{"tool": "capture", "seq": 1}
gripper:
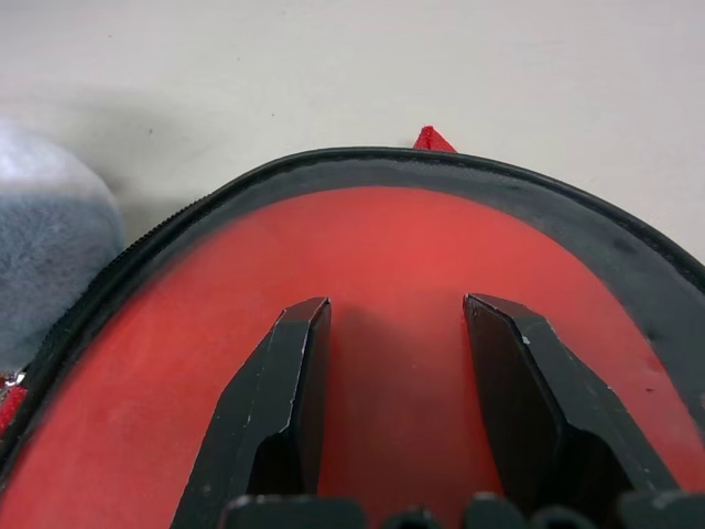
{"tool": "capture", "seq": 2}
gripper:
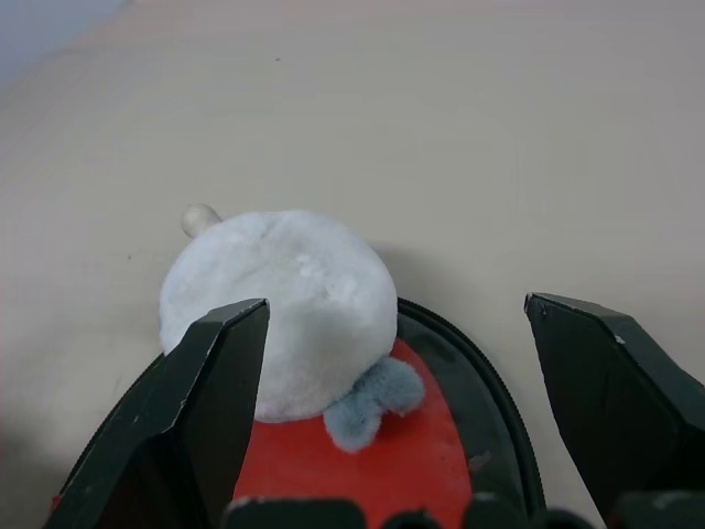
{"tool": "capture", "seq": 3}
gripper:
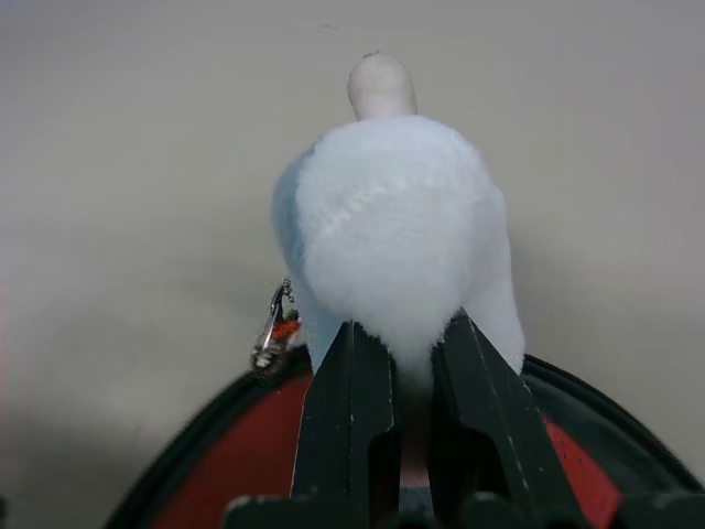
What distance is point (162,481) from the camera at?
14.1 cm
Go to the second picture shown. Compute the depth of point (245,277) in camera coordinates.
13.6 cm
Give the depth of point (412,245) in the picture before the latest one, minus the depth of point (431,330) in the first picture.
10.1 cm
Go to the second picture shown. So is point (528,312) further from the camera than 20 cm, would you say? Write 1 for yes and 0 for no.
0
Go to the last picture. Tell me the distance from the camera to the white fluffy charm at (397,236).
7.1 cm
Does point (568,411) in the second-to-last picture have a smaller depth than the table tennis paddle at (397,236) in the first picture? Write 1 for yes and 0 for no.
1
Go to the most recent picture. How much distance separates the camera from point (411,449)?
7.1 cm
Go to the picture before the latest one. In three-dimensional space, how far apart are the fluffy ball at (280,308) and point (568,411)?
8.1 cm
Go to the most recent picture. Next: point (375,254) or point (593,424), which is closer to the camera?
point (375,254)
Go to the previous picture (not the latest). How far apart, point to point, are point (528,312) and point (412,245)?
10.4 cm
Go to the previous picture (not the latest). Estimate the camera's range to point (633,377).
6.5 cm
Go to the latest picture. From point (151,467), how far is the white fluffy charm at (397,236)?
12.7 cm
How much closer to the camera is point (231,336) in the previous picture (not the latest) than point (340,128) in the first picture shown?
10.0 cm
